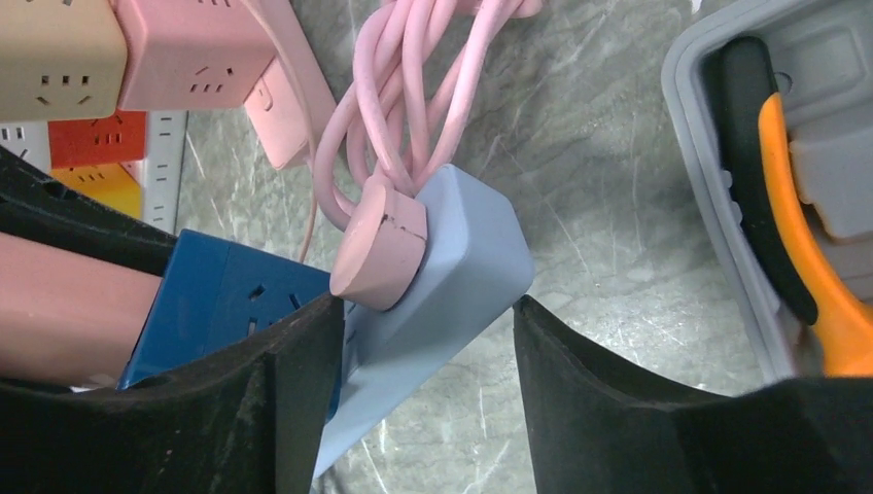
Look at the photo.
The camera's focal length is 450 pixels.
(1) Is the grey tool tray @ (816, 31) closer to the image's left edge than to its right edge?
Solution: No
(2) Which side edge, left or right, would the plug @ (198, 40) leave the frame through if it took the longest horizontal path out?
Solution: Right
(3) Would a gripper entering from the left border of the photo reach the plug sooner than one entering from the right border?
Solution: Yes
